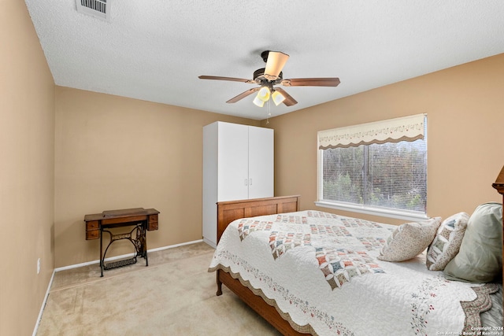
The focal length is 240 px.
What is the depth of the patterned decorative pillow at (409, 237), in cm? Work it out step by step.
Edges: (378, 259), (441, 218)
Real size ≈ 47.3 cm
Apparent size = √((441 - 378)² + (259 - 218)²) = 75 px
Distance = focal length × real size / apparent size = 240 × 47.3 / 75 = 151.4 cm
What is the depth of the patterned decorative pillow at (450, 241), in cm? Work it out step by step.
Edges: (463, 212), (432, 270)
Real size ≈ 38.7 cm
Apparent size = √((463 - 432)² + (270 - 212)²) = 66 px
Distance = focal length × real size / apparent size = 240 × 38.7 / 66 = 140.7 cm
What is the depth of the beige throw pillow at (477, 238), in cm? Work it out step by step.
Edges: (479, 205), (478, 282)
Real size ≈ 38.6 cm
Apparent size = √((479 - 478)² + (282 - 205)²) = 77 px
Distance = focal length × real size / apparent size = 240 × 38.6 / 77 = 120.3 cm
